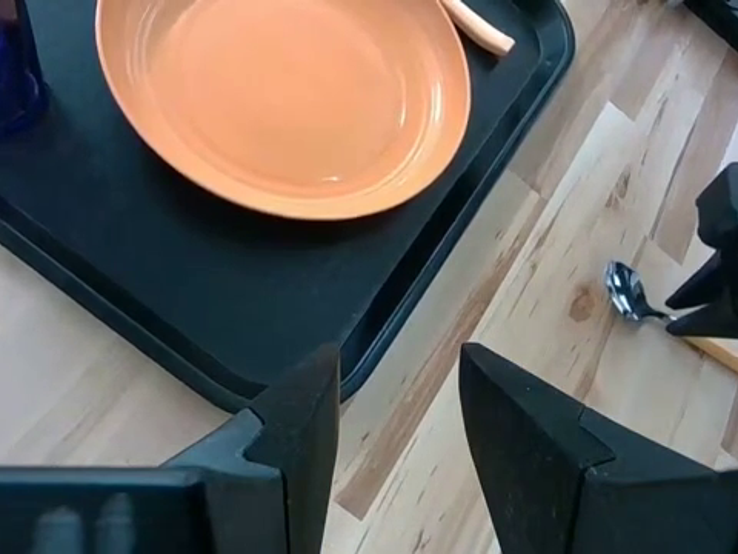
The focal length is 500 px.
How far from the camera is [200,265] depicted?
30.1 cm

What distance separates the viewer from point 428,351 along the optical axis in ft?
1.099

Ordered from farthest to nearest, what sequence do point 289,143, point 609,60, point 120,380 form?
point 609,60 > point 289,143 > point 120,380

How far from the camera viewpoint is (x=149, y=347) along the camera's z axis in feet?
0.890

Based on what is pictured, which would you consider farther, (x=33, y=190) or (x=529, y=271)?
(x=529, y=271)

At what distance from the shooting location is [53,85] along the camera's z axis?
304 millimetres

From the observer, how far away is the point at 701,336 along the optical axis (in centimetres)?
38.0

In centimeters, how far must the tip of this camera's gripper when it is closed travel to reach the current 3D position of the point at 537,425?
4.2

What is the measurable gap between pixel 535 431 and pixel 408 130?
12.91 inches

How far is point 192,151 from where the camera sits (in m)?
0.307

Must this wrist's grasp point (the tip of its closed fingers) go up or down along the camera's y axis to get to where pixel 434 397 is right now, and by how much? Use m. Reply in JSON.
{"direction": "down", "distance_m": 0.059}

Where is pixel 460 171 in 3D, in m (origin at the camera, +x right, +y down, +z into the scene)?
(0.070, -0.081, 0.384)

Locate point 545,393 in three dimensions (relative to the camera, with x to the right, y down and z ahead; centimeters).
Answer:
(2.8, 1.9, 8.1)

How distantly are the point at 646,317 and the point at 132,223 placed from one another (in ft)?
1.278

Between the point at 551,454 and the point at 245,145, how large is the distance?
0.304 metres

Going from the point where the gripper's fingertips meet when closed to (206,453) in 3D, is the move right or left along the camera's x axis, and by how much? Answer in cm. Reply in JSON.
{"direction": "left", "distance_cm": 2.8}

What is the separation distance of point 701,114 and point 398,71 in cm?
34.3

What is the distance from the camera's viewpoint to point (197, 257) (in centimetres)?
30.2

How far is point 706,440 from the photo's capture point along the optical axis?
0.390 m

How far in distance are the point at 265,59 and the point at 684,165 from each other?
40.1cm

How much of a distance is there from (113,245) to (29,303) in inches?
2.08

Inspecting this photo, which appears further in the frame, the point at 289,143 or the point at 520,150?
the point at 520,150

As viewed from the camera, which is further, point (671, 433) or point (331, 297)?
point (671, 433)

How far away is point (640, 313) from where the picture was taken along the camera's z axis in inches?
15.71

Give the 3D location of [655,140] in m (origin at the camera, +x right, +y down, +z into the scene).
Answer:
(0.273, -0.130, 0.477)

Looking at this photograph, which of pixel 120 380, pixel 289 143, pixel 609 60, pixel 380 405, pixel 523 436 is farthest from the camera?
pixel 609 60

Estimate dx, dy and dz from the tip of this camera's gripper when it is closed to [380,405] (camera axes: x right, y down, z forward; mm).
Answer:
(-1, 61, 204)
